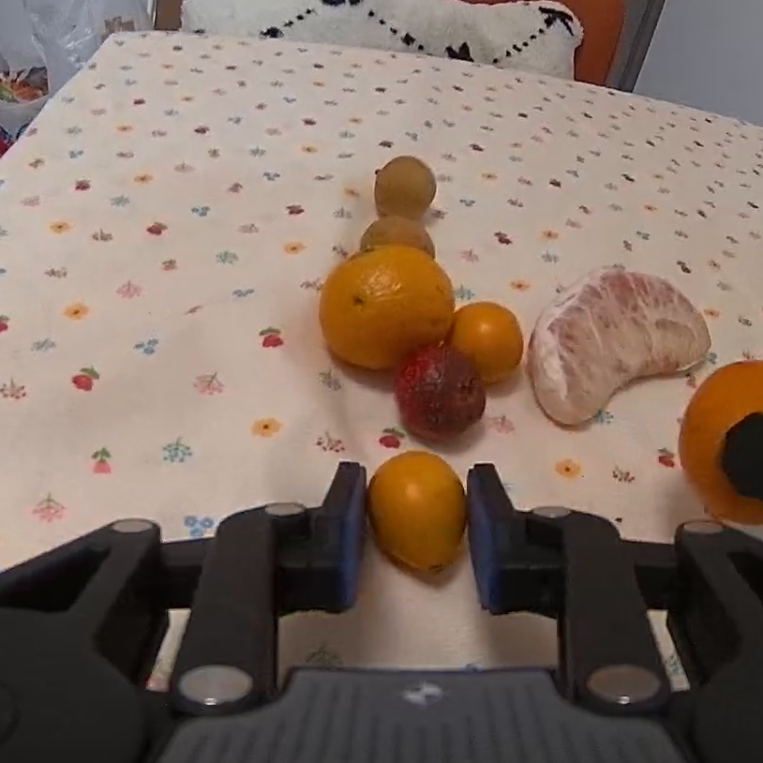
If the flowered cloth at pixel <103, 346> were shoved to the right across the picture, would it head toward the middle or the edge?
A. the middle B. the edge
A. the middle
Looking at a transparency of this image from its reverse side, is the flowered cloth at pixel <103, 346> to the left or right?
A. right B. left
A. right
